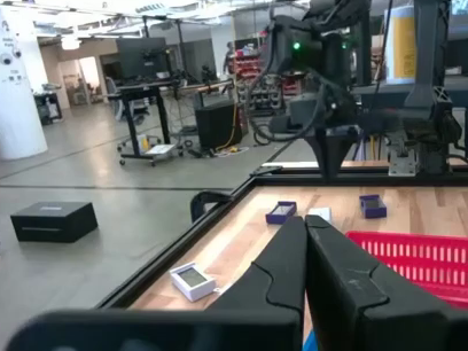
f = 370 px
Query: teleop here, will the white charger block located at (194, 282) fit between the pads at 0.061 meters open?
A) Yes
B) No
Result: A
